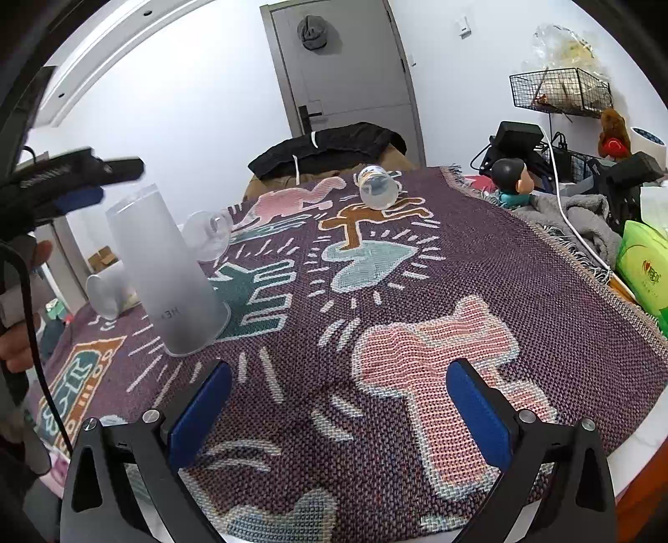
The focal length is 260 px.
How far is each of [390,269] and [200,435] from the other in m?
0.218

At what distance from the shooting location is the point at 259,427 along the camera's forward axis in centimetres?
13.9

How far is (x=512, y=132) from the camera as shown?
310 millimetres

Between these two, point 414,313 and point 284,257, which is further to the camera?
point 284,257

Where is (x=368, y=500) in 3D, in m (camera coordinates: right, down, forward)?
(0.014, 0.102, 0.091)

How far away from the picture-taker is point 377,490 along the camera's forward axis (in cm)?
9.4

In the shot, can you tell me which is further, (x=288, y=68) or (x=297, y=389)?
(x=288, y=68)

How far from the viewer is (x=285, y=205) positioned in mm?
535

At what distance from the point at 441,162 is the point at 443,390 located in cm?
159.8

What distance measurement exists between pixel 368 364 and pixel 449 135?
4.727ft

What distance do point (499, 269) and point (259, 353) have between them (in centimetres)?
22.5

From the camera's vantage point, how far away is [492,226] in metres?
0.276

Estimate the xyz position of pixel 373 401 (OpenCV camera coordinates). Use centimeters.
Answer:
(2.0, 6.7, 14.0)

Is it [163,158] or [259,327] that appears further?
[163,158]

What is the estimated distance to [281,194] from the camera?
53.9 cm

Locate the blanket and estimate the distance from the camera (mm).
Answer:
[459,293], 195 mm

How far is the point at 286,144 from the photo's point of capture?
74.2 centimetres

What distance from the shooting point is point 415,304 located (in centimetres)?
19.9
